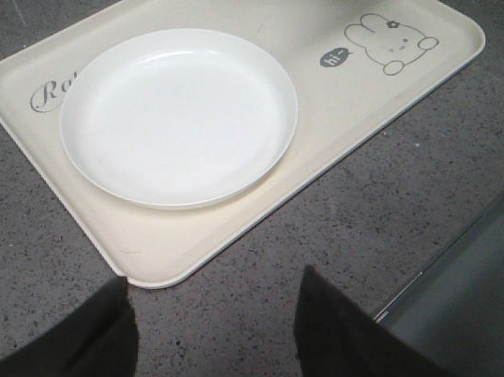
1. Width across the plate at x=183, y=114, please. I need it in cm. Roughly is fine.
18cm.
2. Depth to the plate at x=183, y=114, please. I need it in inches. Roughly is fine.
15in.
